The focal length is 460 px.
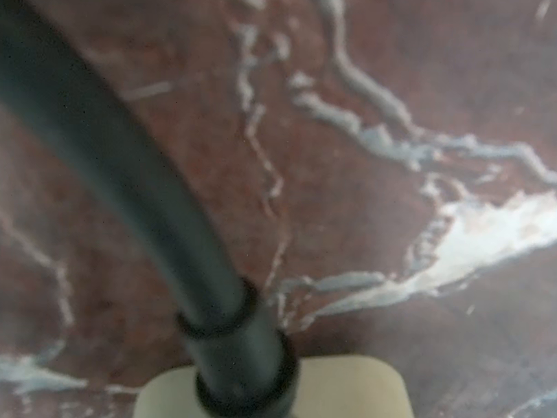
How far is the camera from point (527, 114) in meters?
0.062

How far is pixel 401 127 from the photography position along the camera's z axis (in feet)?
0.193

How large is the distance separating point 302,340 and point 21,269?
0.145 feet

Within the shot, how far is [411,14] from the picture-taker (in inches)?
2.01

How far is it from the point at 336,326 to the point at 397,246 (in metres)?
0.018

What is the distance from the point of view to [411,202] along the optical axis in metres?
0.066

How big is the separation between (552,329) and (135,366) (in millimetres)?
82

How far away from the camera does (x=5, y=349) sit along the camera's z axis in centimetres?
6.5

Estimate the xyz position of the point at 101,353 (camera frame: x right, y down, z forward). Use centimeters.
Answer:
(-2.7, 2.1, 7.0)

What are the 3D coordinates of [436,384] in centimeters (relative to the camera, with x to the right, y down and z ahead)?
(3.4, 3.5, 9.7)

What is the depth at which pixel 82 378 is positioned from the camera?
72 mm

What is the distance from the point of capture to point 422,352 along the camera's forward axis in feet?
0.291

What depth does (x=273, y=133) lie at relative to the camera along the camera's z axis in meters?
0.055

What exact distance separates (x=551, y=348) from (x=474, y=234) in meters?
0.045

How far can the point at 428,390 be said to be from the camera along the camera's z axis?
97mm

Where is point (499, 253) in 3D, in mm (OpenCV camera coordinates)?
(37, 7, 77)

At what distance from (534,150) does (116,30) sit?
5.6 centimetres

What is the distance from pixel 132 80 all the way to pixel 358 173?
3.0 cm
